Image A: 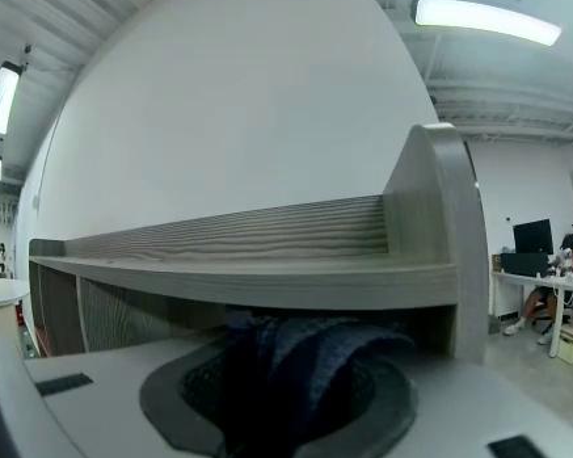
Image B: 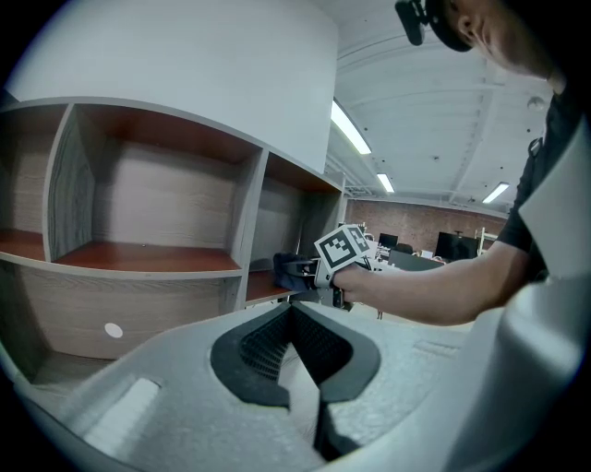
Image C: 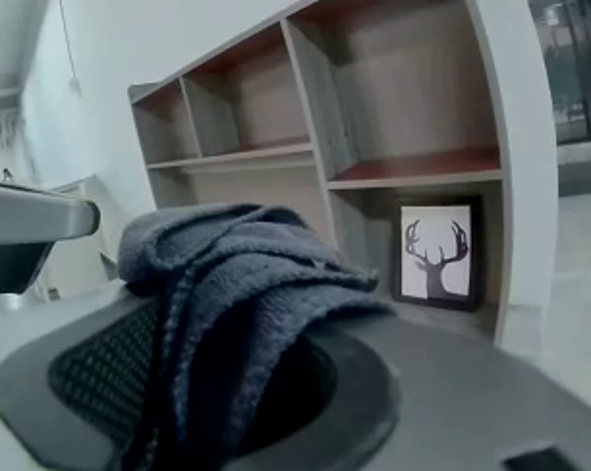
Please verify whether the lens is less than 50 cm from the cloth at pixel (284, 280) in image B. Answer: Yes.
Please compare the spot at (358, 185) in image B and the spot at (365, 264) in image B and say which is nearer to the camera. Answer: The spot at (365, 264) in image B.
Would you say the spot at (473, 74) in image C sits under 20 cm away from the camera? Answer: No.
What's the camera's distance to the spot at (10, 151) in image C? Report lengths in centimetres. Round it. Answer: 254 cm.
